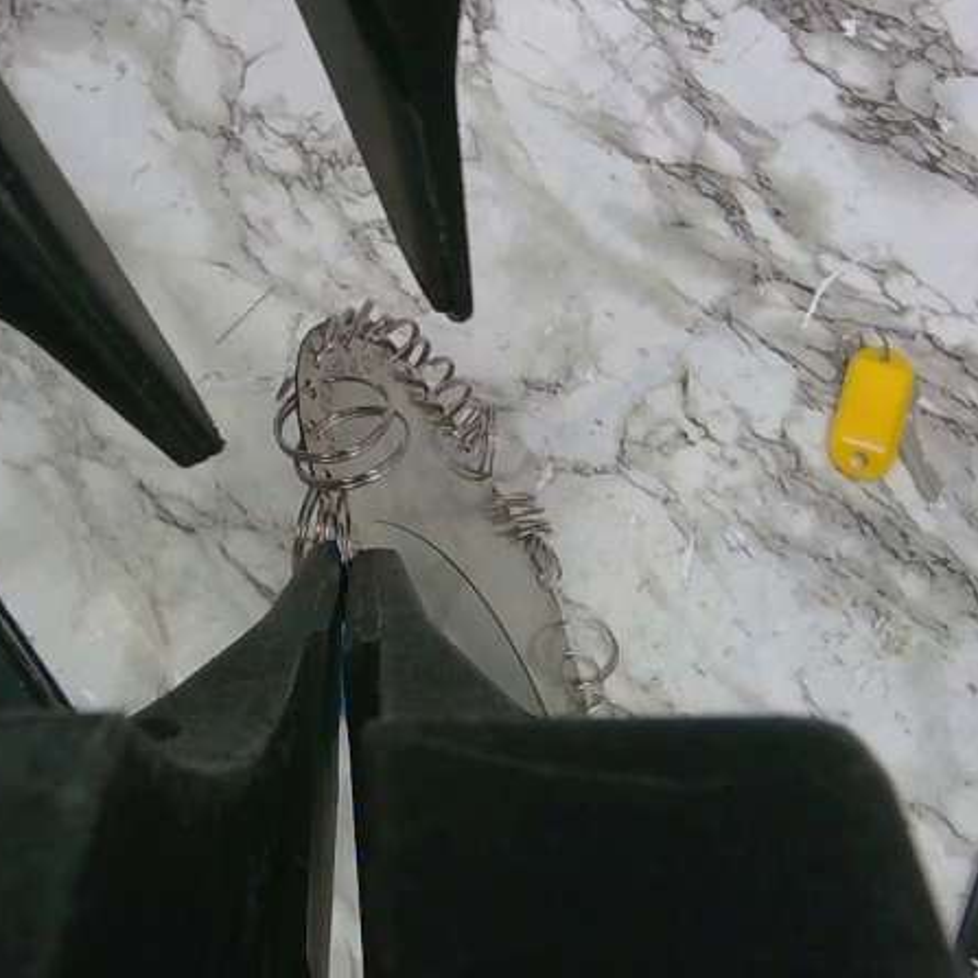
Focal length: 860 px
grip width for the small yellow key located at (880, 377): 2.3 cm.
range the small yellow key located at (880, 377) to the marble located at (764, 145): 10.3 cm.
the small yellow key located at (880, 377) estimated length: 4.8 cm.
